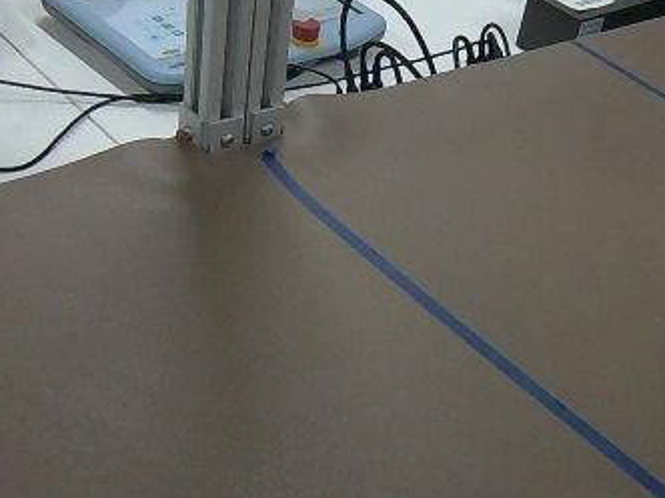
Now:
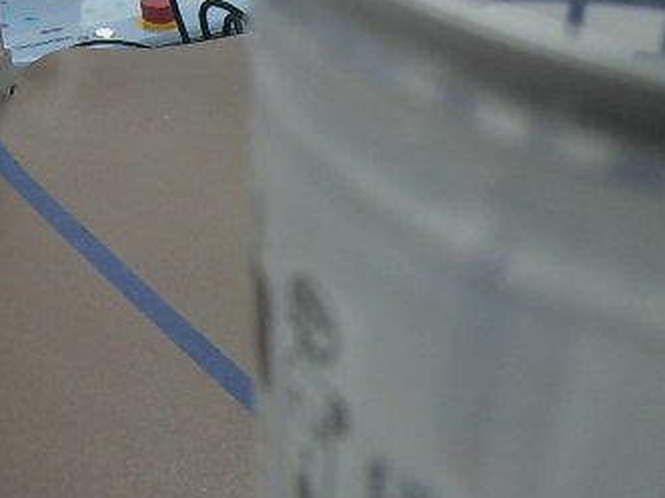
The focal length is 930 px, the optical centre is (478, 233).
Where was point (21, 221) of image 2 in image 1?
[330, 241]
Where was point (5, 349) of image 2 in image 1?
[362, 335]
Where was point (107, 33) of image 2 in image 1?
hidden
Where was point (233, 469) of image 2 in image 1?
[524, 421]
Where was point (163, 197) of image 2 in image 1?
[413, 226]
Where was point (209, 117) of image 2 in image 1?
[419, 158]
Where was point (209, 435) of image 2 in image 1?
[503, 399]
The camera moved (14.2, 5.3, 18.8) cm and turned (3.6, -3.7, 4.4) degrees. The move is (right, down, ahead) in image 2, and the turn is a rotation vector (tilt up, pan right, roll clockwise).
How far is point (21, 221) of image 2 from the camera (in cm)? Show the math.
Match in image 1: (330, 241)
Lens distortion: small
With the camera's turn undone = (330, 241) rotated by (-3.6, 3.7, -4.4) degrees = (394, 308)
Parallax in x = 394 − 21 = 373 px
Pixels from centre = 394 − 478 = -84 px
Depth = (focal length × move right − pixels from centre × move ahead) / parallax = (930 × 14.2 − (-84) × 18.8) / 373 = (13206 − (-1579.2)) / 373 = 14785.2 / 373 = 39.6 cm
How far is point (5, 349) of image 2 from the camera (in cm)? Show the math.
Match in image 1: (362, 335)
Lens distortion: small
With the camera's turn undone = (362, 335) rotated by (-3.6, 3.7, -4.4) degrees = (432, 400)
Parallax in x = 432 − 5 = 427 px
Pixels from centre = 432 − 478 = -46 px
Depth = (focal length × move right − pixels from centre × move ahead) / parallax = (930 × 14.2 − (-46) × 18.8) / 427 = (13206 − (-864.8)) / 427 = 14070.8 / 427 = 33.0 cm
